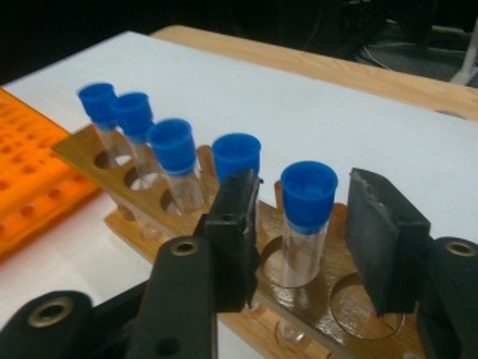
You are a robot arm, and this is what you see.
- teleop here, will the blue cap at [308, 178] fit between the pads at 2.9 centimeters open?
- yes
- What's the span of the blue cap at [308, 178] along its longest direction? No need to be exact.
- around 2 centimeters
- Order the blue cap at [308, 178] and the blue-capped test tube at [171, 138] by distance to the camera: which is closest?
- the blue cap
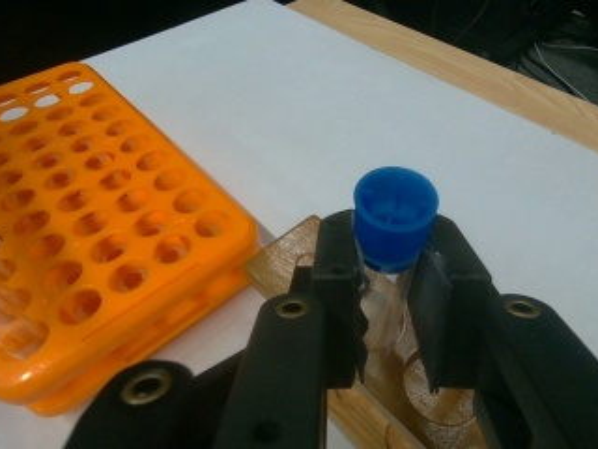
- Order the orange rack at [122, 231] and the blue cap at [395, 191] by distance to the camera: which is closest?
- the blue cap
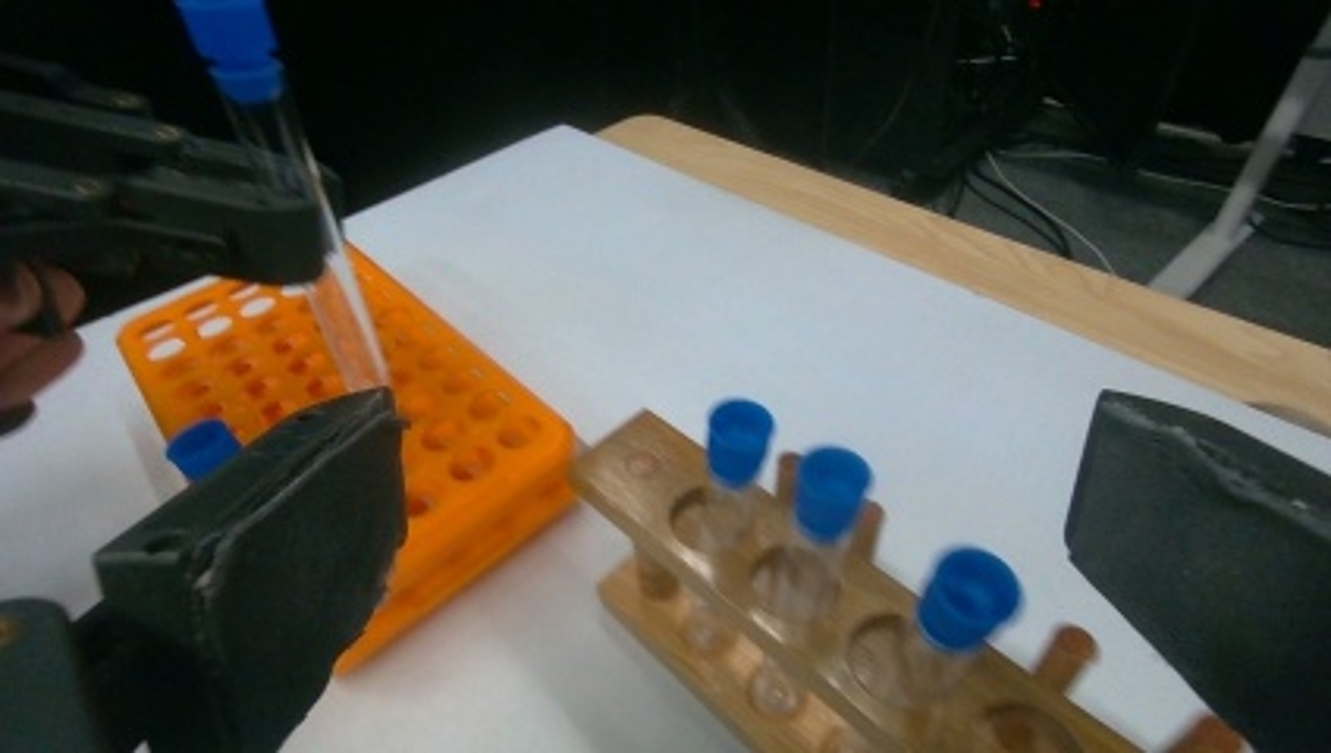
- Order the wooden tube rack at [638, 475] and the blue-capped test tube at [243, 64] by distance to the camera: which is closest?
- the blue-capped test tube
